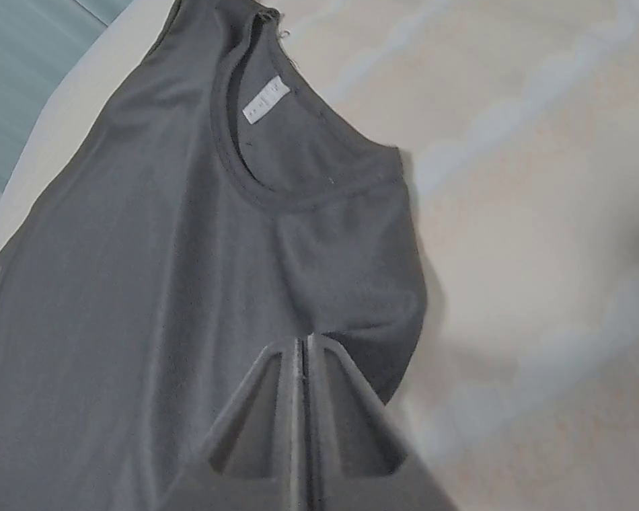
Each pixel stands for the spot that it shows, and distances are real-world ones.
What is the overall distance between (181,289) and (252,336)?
52 millimetres

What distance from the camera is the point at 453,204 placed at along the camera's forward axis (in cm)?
11.8

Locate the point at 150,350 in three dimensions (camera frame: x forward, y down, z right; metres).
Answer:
(0.166, 0.051, -0.082)

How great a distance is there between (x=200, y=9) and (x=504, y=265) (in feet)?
1.05

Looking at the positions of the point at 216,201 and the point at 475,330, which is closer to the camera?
the point at 475,330

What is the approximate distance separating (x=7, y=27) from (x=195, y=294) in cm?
195.6

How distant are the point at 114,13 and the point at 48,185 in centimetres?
130.8

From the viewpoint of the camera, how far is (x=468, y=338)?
10.4 centimetres

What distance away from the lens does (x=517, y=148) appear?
0.358 feet

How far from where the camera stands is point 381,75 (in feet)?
0.50

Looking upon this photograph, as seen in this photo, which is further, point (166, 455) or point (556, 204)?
point (166, 455)

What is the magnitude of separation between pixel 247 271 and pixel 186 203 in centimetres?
6.1

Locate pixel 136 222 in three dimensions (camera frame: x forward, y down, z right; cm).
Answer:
(22.0, -1.8, -12.4)

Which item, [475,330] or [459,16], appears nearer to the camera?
[475,330]

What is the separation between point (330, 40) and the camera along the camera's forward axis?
183 millimetres

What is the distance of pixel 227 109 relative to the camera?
20.1 centimetres

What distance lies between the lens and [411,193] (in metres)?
0.13

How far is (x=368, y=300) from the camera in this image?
0.11 meters

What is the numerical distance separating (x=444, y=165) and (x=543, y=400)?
3.28 inches

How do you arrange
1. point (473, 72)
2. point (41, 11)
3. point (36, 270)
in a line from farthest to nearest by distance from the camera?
point (41, 11) > point (36, 270) > point (473, 72)

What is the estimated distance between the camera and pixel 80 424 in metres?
0.18

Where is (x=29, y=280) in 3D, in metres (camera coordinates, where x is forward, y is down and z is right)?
(0.323, 0.046, -0.319)

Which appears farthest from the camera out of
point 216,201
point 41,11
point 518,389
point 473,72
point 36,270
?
point 41,11
